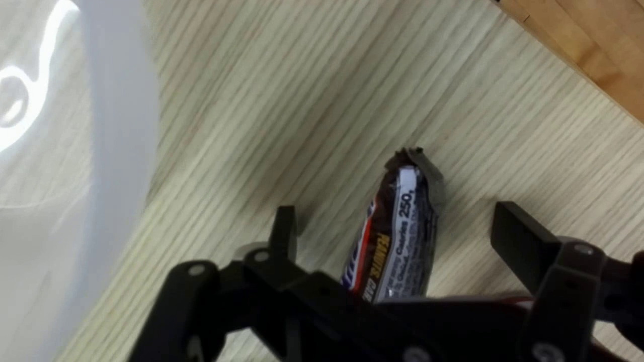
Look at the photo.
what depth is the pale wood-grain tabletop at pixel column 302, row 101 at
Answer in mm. 154 millimetres.
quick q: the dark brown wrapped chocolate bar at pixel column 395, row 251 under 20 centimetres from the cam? Yes.
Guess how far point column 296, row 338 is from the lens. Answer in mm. 93 millimetres.
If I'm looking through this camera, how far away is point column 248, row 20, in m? 0.148 metres.
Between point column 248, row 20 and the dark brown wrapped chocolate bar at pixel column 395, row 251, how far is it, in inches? 4.2 inches.
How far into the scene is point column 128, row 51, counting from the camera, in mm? 149 millimetres.
